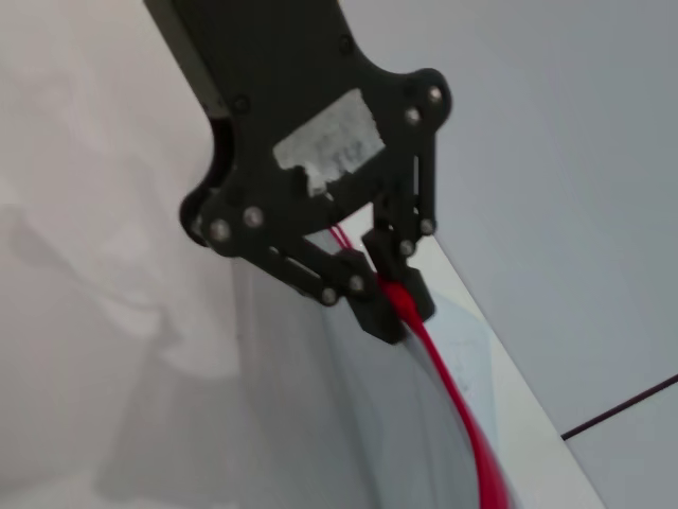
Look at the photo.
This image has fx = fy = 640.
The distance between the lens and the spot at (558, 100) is 42.4 cm.
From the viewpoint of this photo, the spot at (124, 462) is 25.6 cm away.
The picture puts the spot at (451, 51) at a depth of 47.6 cm.
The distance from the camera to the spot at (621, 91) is 39.7 cm.
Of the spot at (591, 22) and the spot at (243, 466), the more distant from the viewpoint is the spot at (591, 22).
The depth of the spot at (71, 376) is 26.3 cm.
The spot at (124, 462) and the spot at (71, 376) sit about 4.1 cm from each other.
